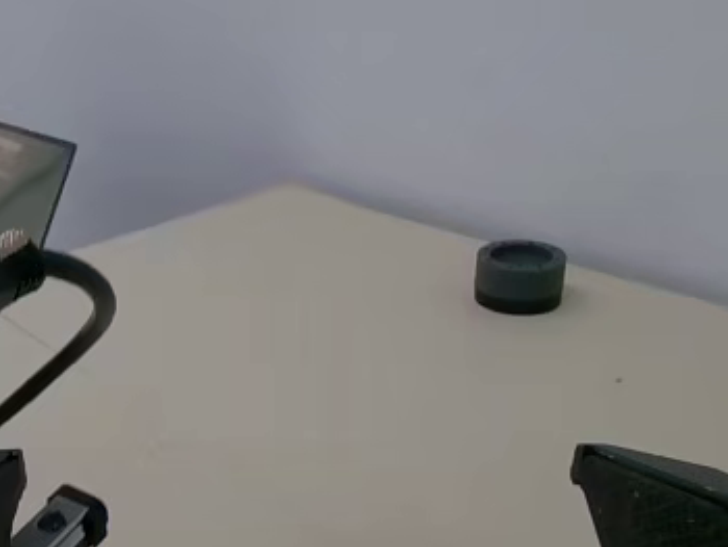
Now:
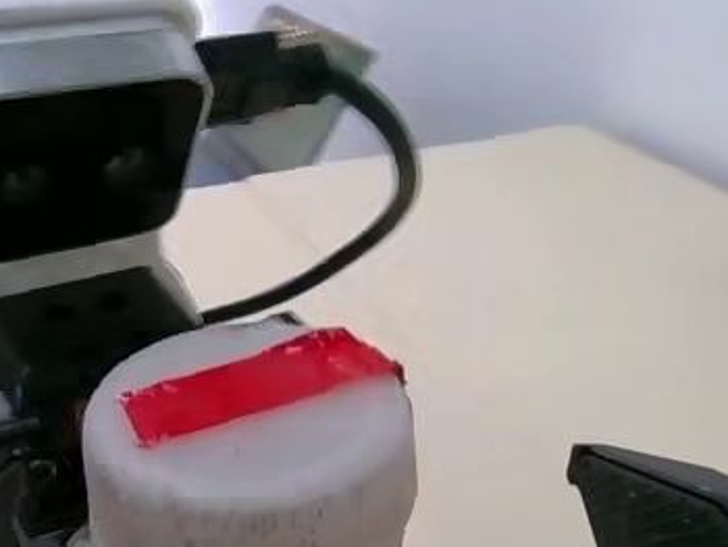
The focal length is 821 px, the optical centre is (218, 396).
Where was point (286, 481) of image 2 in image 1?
moved
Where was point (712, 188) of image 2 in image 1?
[406, 222]
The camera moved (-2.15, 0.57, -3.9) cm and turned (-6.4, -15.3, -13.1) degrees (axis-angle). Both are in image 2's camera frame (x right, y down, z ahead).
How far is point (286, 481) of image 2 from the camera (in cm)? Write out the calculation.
Match in image 1: it moved, so can't triangulate
Depth by eye ≈ 8.4 cm
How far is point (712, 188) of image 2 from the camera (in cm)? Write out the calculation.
Match in image 1: (406, 222)
Lens distortion: small
Without the rotation = (406, 222) rotated by (6.4, 15.3, 13.1) degrees = (720, 180)
Parallax in x = 720 − 712 = 8 px, too small to triangulate
Depth by eye ≈ 68.5 cm
